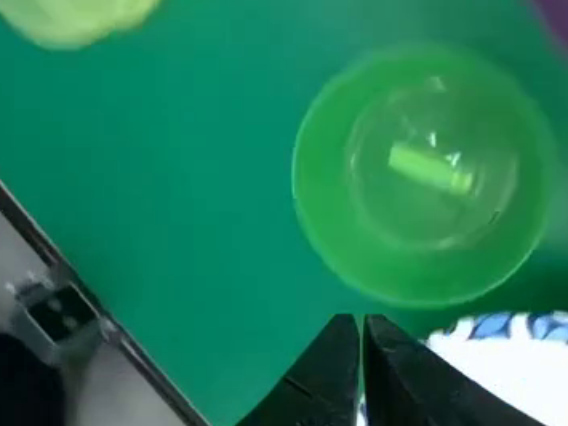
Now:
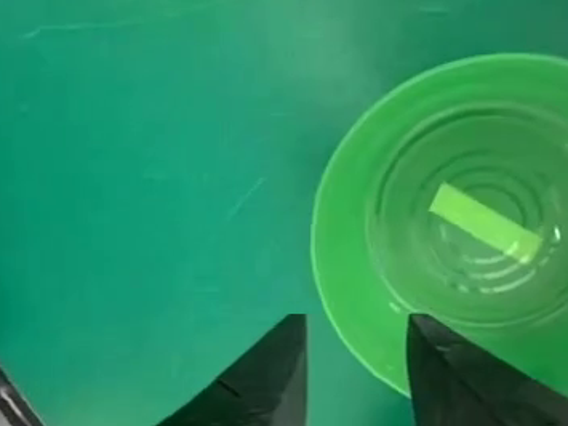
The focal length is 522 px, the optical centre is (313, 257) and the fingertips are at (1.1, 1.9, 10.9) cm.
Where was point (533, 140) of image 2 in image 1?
[452, 102]
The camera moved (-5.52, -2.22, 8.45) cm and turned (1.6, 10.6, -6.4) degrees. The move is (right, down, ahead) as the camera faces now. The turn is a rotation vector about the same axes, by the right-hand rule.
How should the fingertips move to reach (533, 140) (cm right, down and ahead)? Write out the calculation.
In image 1: (452, 102)
Lens distortion: small
With the camera's turn undone = (452, 102) rotated by (-1.6, -10.6, 6.4) degrees = (367, 133)
Shift in x = 367 − 533 = -166 px
Pixels from centre = 367 − 313 = 54 px
Depth = (focal length × move right − pixels from centre × move ahead) ÷ shift = (522 × (-5.52) − 54 × 8.45) ÷ (-166) = (-2881.44 − 456.3) ÷ (-166) = -3337.74 ÷ (-166) = 20.1 cm
Right of the camera = (x − centre x) × depth ÷ focal length = (533 − 313) × 20.1 ÷ 522 = 8.5 cm
Down from the camera = (y − centre y) × depth ÷ focal length = (140 − 257) × 20.1 ÷ 522 = -4.5 cm
From the fingertips = (right, down, depth) − fingertips = (8.5, -4.5, 20.1) − (1.1, 1.9, 10.9) = (7.4, -6.4, 9.2) cm
Between the fingers? no
